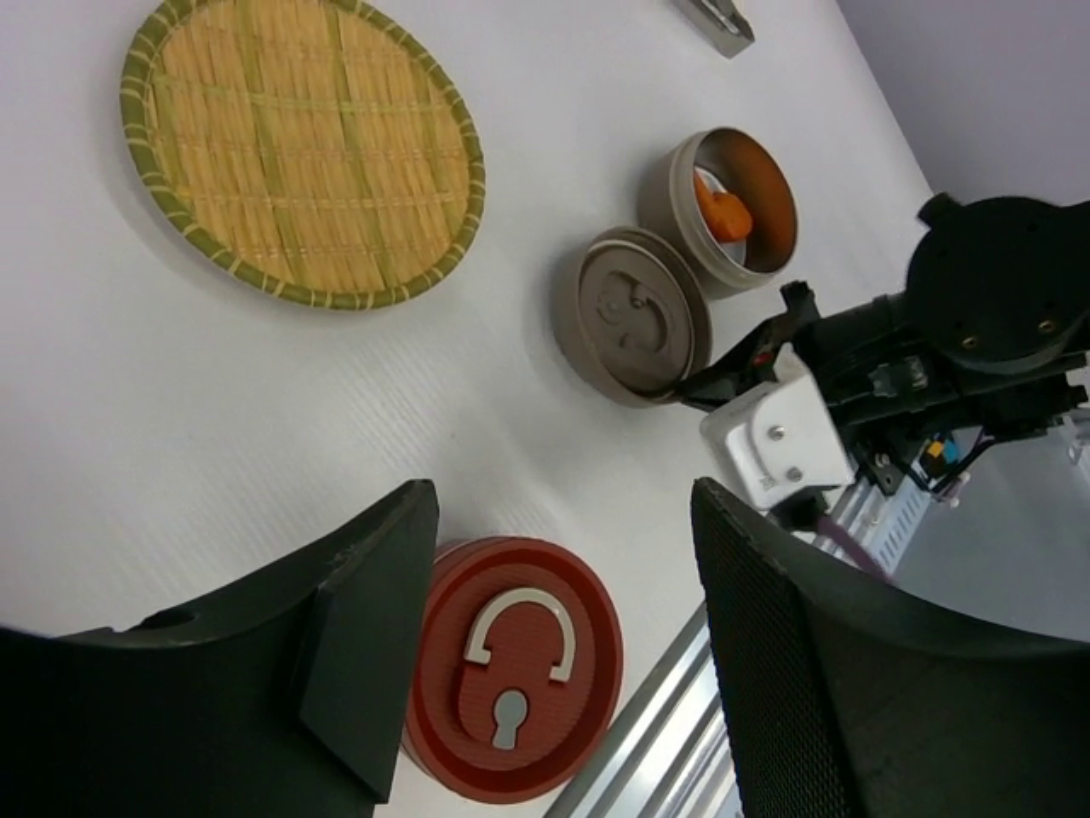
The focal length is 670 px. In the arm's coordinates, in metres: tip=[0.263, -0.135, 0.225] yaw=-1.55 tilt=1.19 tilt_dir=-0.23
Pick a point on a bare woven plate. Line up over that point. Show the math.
Bare woven plate: pixel (304, 144)
Going straight down, the gripper lands at: (334, 540)
Offset right in the picture ≈ -0.036 m
Offset up in the picture ≈ 0.200 m
Picture right, in the arm's axes = (cos(yaw), sin(yaw)) = (cos(-1.55), sin(-1.55)) = (0.021, -1.000)
Picture up, in the arm's axes = (-sin(yaw), cos(yaw)) = (1.000, 0.021)
Move = offset right × picture right + offset up × picture up = -0.036 × (0.021, -1.000) + 0.200 × (1.000, 0.021) = (0.199, 0.040) m
New position = tip + move = (0.263, -0.135) + (0.199, 0.040) = (0.462, -0.095) m
Distance to move = √(0.199² + 0.040²) = 0.203 m
Lined up to begin with (within 0.02 m)? 0.203 ≥ 0.02, so no
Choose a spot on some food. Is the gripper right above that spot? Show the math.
Food: pixel (728, 220)
Going straight down, the gripper lands at: (334, 540)
Offset right in the picture ≈ 0.256 m
Offset up in the picture ≈ 0.235 m
Picture right, in the arm's axes = (cos(yaw), sin(yaw)) = (cos(-1.55), sin(-1.55)) = (0.021, -1.000)
Picture up, in the arm's axes = (-sin(yaw), cos(yaw)) = (1.000, 0.021)
Move = offset right × picture right + offset up × picture up = 0.256 × (0.021, -1.000) + 0.235 × (1.000, 0.021) = (0.240, -0.251) m
New position = tip + move = (0.263, -0.135) + (0.240, -0.251) = (0.503, -0.386) m
Distance to move = √(0.240² + (-0.251)²) = 0.347 m
Lined up (within 0.02 m)? 0.347 ≥ 0.02, so no
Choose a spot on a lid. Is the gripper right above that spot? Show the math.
Lid: pixel (637, 333)
Going straight down, the gripper lands at: (334, 540)
Offset right in the picture ≈ 0.181 m
Offset up in the picture ≈ 0.137 m
Picture right, in the arm's axes = (cos(yaw), sin(yaw)) = (cos(-1.55), sin(-1.55)) = (0.021, -1.000)
Picture up, in the arm's axes = (-sin(yaw), cos(yaw)) = (1.000, 0.021)
Move = offset right × picture right + offset up × picture up = 0.181 × (0.021, -1.000) + 0.137 × (1.000, 0.021) = (0.141, -0.178) m
New position = tip + move = (0.263, -0.135) + (0.141, -0.178) = (0.404, -0.313) m
Distance to move = √(0.141² + (-0.178)²) = 0.227 m
Lined up (within 0.02 m)? 0.227 ≥ 0.02, so no
